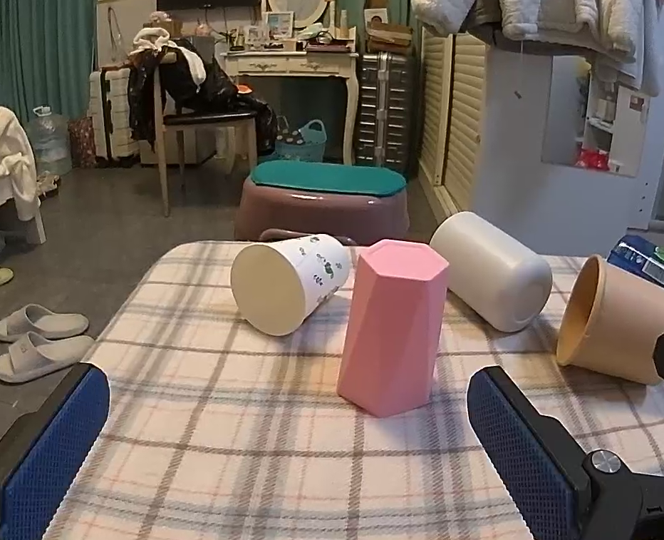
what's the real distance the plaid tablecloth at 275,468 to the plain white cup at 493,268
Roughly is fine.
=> 221 mm
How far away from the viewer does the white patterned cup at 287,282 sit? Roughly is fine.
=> 310 mm
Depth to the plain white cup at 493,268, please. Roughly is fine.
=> 333 mm
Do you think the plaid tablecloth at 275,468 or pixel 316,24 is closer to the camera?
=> the plaid tablecloth at 275,468
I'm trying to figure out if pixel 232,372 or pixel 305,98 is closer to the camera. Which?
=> pixel 232,372
